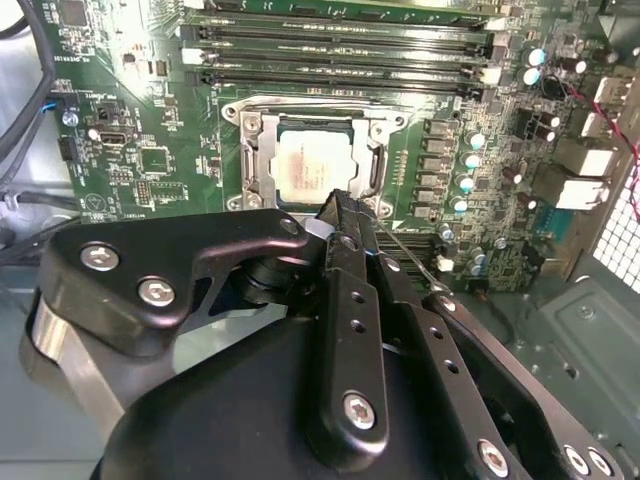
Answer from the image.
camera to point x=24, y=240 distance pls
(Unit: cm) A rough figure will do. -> Looks like 26 cm.
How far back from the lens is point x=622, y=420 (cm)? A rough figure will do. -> The depth is 17 cm.
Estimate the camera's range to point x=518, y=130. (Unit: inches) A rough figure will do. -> That's 9 in.
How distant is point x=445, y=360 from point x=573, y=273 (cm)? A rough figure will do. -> About 20 cm.
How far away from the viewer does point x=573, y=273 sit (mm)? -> About 242 mm.
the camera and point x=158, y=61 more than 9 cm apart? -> Yes
